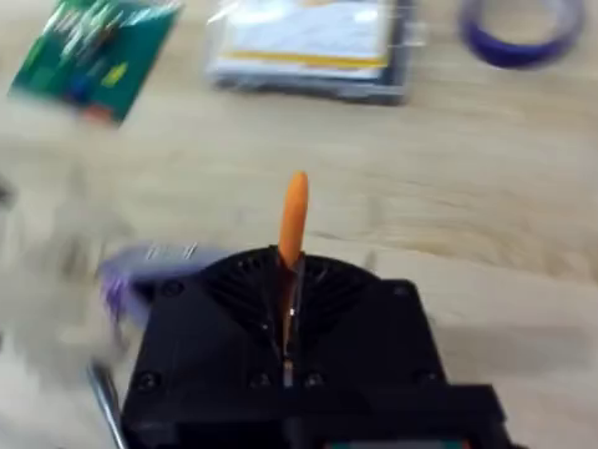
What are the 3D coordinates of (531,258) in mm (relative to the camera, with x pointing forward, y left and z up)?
(386, -193, -28)

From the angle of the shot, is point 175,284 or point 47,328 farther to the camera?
point 47,328

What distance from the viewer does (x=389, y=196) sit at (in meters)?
0.42

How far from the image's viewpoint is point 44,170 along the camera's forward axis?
1.608 feet

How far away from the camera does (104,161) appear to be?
1.578 ft

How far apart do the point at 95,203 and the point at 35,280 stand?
0.10 m

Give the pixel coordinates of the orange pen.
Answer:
[293,225]

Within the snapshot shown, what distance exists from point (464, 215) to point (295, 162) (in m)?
0.16

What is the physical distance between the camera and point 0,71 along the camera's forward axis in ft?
1.78

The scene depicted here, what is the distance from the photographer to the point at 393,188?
42.2 cm

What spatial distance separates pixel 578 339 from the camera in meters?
0.36

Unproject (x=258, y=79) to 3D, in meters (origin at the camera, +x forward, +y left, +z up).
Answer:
(0.443, 0.040, 0.142)

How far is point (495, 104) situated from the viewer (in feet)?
1.41

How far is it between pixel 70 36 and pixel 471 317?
20.62 inches

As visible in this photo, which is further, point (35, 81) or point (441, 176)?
point (35, 81)

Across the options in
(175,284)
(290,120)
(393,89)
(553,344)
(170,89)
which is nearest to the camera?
(175,284)

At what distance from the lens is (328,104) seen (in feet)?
1.50

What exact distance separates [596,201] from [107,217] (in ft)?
1.48
